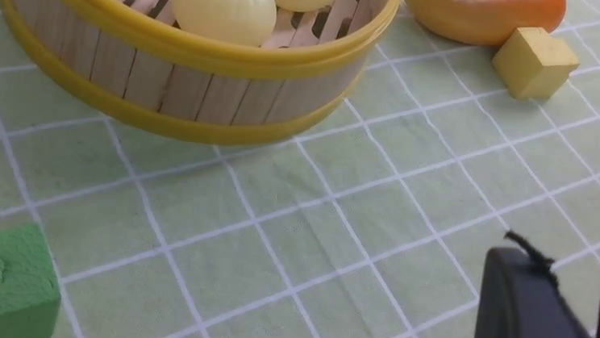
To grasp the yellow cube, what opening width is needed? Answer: 50 millimeters
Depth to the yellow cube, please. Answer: 481 millimeters
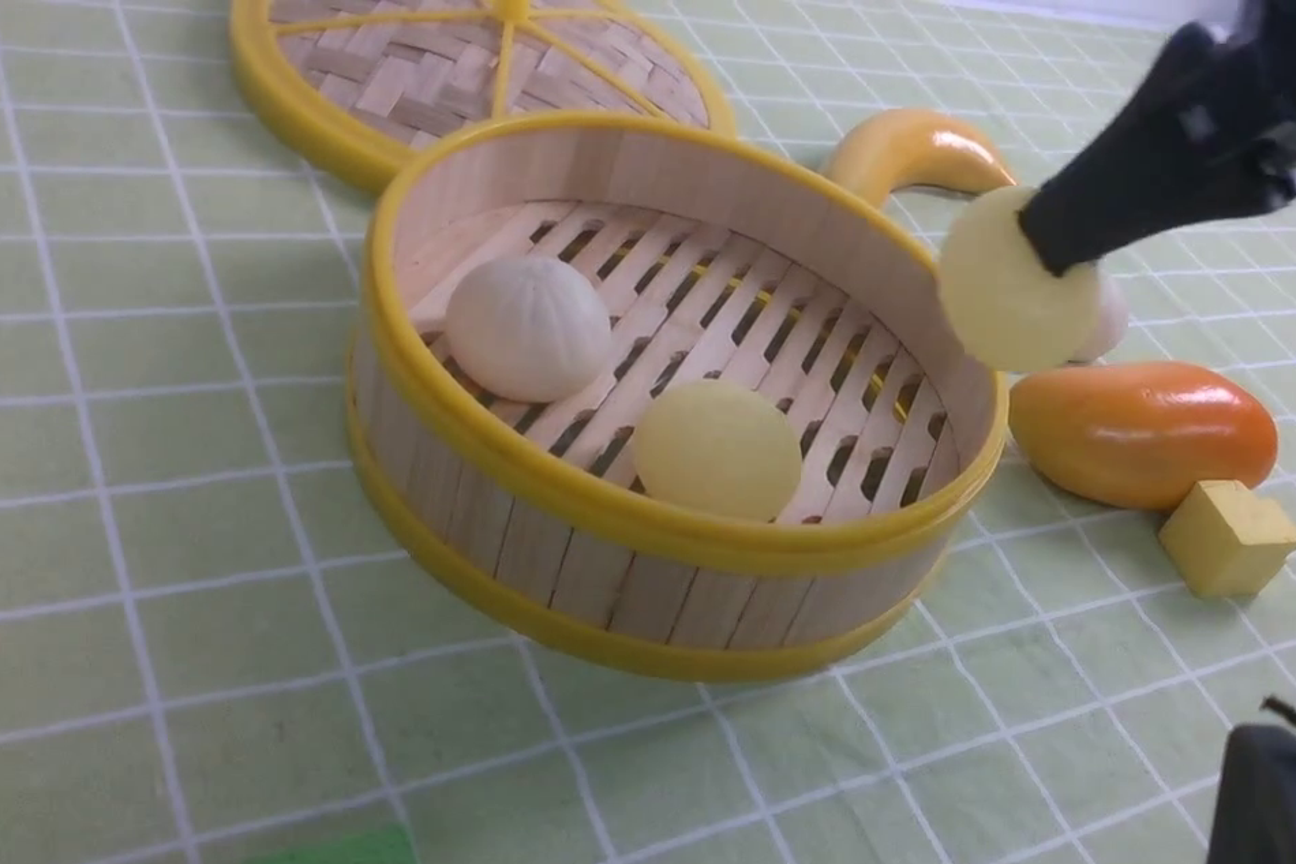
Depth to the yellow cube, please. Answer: 494 millimeters
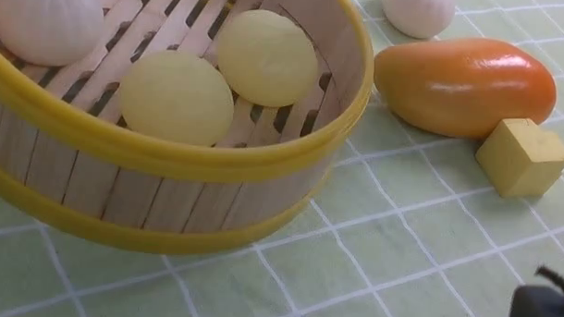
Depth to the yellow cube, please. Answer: 493 millimeters
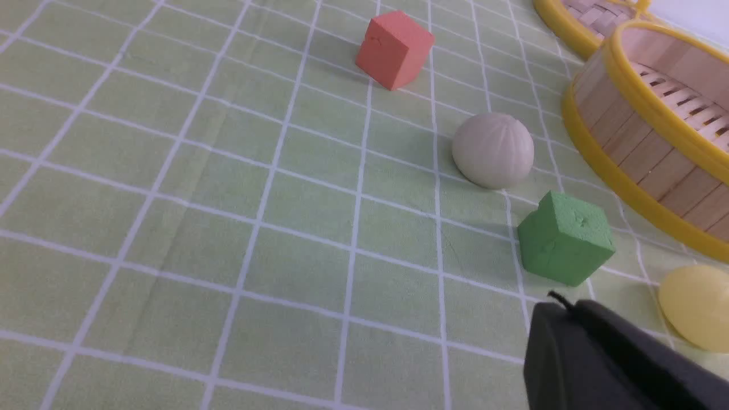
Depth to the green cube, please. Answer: 271 millimeters
